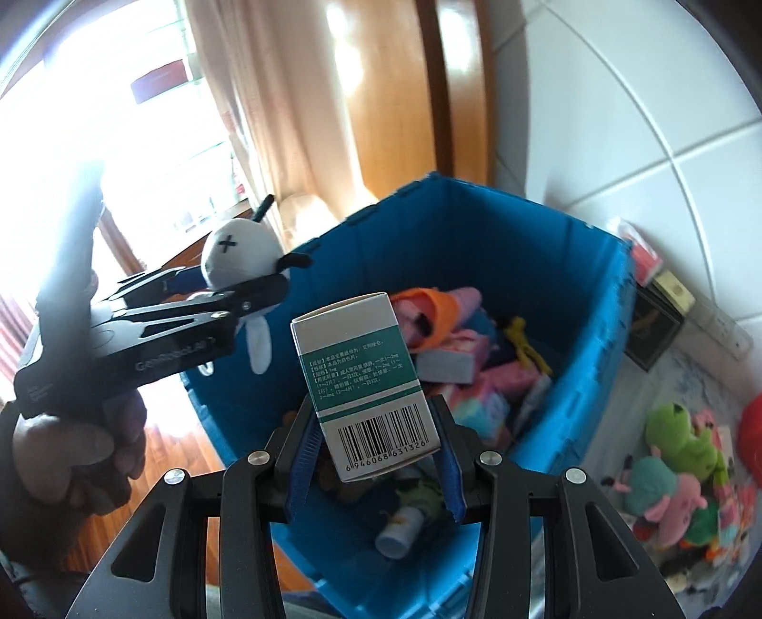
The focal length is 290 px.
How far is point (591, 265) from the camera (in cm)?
32.4
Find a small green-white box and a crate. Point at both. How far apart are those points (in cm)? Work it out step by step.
Small green-white box: pixel (371, 409), depth ≈ 9.7 cm
Crate: pixel (541, 265), depth ≈ 39.0 cm
Difference in the image plane ≈ 27.9 cm
Depth difference = 39.0 − 9.7 = 29.3 cm
Total distance = √(difference in the image plane² + depth difference²) = √(27.9² + 29.3²) = 40.5 cm
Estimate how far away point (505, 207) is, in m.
0.382
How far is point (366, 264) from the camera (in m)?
0.407
